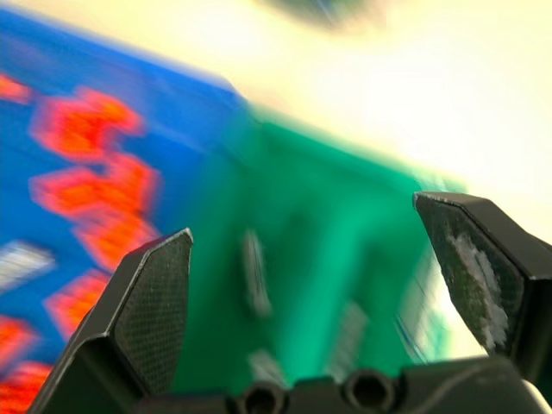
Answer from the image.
Need depth of the surface at (448, 385) from the camera.
[A] 6.2 inches [B] 2.7 inches [C] 1.8 inches [D] 4.1 inches
=> C
Looking at this photo, what's the depth of the surface at (47, 362)?
[A] 7.1 inches [B] 4.9 inches [C] 10.4 inches [D] 3.3 inches
=> A
i need the depth for the surface at (97, 285)
[A] 13.1 inches [B] 7.6 inches [C] 38.7 inches [D] 22.5 inches
=> B
